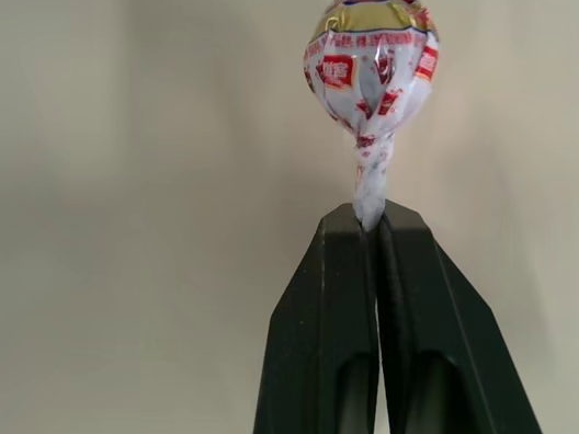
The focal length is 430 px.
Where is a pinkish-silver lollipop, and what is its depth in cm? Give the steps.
Location: (370, 54)
Endpoints: (305, 77), (407, 119)
Size in pixels = sqrt((407 - 305)^2 + (119 - 77)^2) = 110 px
True size ≈ 2.1 cm
Distance from the camera = focal length * true size / size in pixels = 430 * 2.1 / 110 = 8.2 cm
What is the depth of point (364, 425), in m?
0.063
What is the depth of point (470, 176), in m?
0.112
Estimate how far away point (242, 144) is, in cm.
10.4
